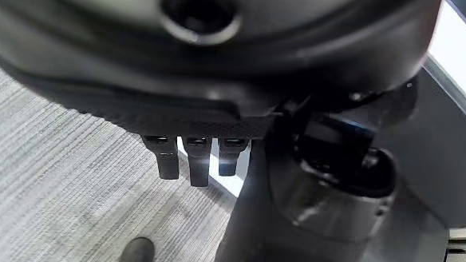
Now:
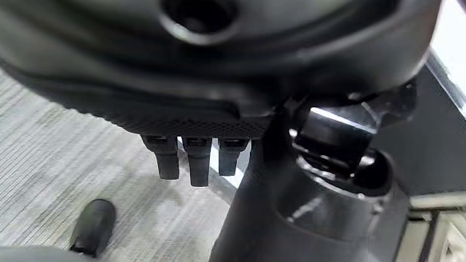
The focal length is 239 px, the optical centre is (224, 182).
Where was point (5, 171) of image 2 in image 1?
[56, 213]
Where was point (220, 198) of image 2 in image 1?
hidden
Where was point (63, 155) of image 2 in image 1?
[107, 196]
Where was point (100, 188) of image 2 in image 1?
[140, 227]
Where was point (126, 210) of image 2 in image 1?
[163, 247]
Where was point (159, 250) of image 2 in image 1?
out of view
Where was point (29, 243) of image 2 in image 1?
out of view
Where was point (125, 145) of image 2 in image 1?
[162, 185]
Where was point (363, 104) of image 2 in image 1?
on the gripper
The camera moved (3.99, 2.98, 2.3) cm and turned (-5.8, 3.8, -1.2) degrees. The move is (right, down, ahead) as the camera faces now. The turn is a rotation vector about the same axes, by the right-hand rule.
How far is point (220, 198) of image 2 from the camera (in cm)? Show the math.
Match in image 1: hidden, so can't triangulate
Depth ≈ 67.7 cm
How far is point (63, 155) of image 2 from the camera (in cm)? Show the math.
Match in image 1: (107, 196)
Lens distortion: small
With the camera's turn undone = (107, 196) rotated by (5.8, -3.8, 1.2) degrees = (87, 169)
Disparity in x = 87 − 63 = 24 px
Pixels from centre = 87 − 224 = -137 px
Depth = (focal length × move right − pixels from centre × move ahead) / disparity = (239 × 3.99 − (-137) × 2.3) / 24 = (953.61 − (-315.1)) / 24 = 1268.71 / 24 = 52.9 cm
